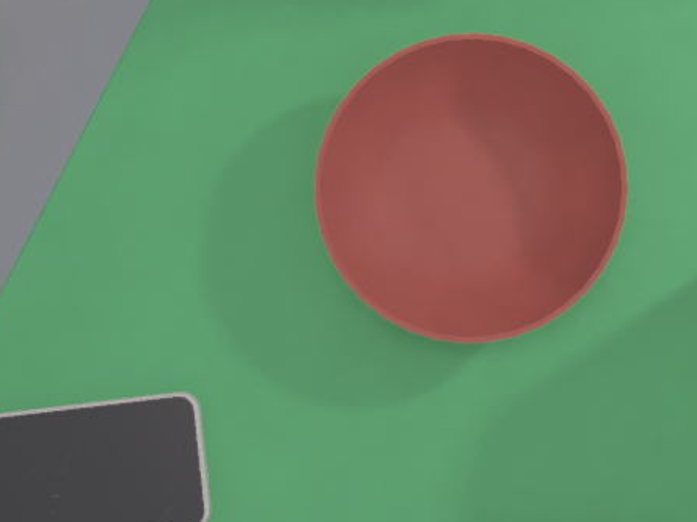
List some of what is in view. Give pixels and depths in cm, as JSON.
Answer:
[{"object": "phone", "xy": [69, 474], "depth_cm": 58.4}, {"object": "bowl", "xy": [471, 188], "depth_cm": 57.1}]

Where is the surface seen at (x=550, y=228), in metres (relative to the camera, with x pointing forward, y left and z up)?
(0.561, -0.108, 0.018)

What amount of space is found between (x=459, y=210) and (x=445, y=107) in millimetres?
57

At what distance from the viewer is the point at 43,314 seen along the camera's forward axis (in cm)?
60.0

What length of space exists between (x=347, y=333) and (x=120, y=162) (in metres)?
0.162

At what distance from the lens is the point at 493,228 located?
0.568 m

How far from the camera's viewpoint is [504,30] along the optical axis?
0.579 m

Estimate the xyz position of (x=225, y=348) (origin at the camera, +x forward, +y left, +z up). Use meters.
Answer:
(0.586, 0.068, -0.049)

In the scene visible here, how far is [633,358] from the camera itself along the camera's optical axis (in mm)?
559

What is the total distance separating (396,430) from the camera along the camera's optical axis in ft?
1.875

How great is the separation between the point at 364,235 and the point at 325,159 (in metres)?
0.048

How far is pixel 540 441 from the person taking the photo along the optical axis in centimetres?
56.2

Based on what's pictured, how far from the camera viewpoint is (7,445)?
58.9cm

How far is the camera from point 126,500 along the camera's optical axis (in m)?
0.579
